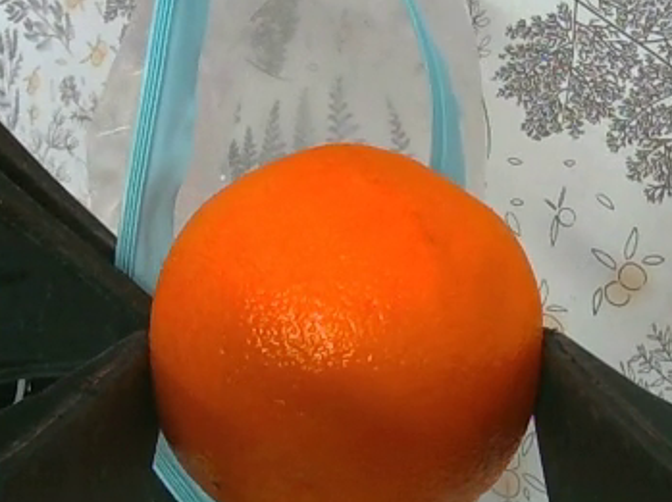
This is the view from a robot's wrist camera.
Query: Need depth of point (391, 200) from the camera. (Unit: millimetres) A rough figure will do. Reply in plain English.
Result: That's 126 mm.
Query: Distance from camera: which is greater, point (659, 200) or point (20, 154)? Reply in plain English.
Result: Point (659, 200) is the farther one.
Query: please estimate depth for point (669, 351)
(Unit: millimetres) A rough figure will do. Reply in plain English.
Result: I'd say 248 mm.
Query: Please tell me the depth of point (180, 137) as seen from the camera. (Unit: millimetres) A rough figure will do. Reply in plain English.
Result: Somewhere near 159 mm.
Query: Camera distance of point (395, 401), in millimetres? A rough figure will do. Reply in plain English.
Result: Maybe 116 mm.
